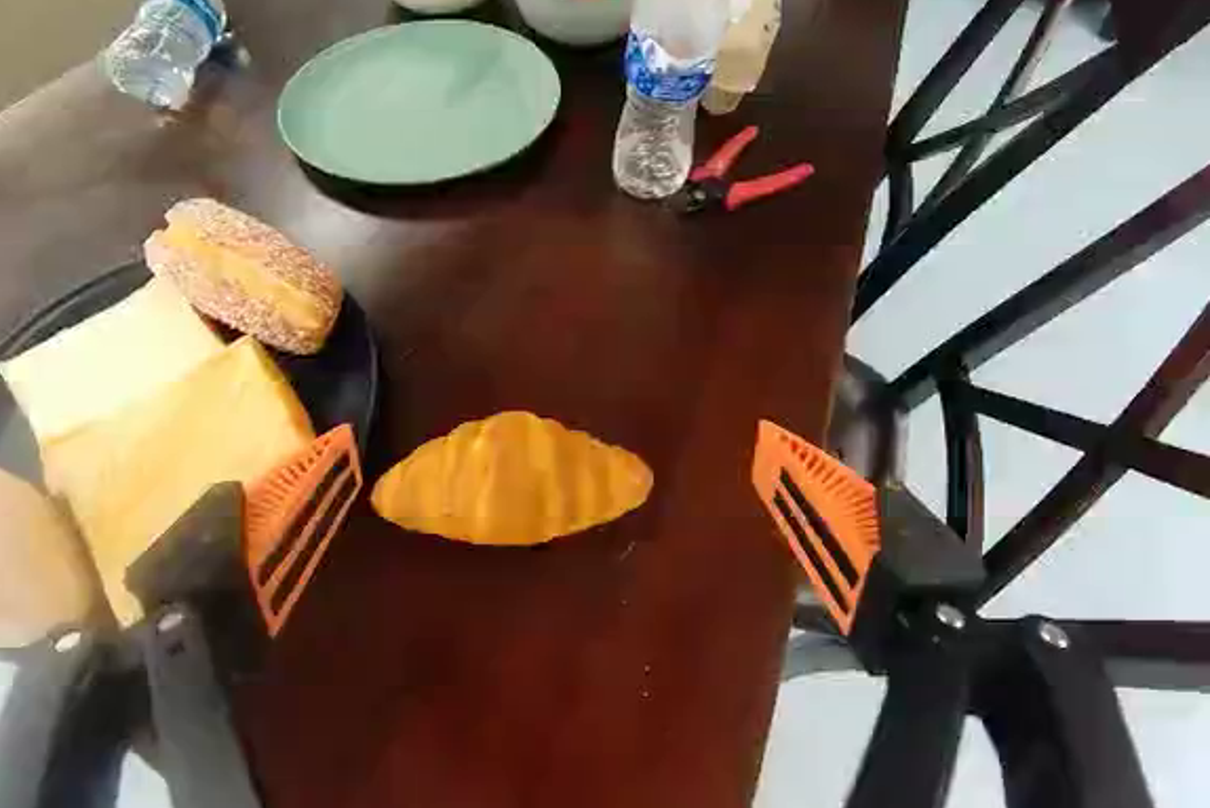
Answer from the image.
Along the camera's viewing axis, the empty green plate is 0.474 metres out.
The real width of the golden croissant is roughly 0.064 metres.
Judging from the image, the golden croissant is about 0.140 metres long.
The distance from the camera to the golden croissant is 0.243 metres.
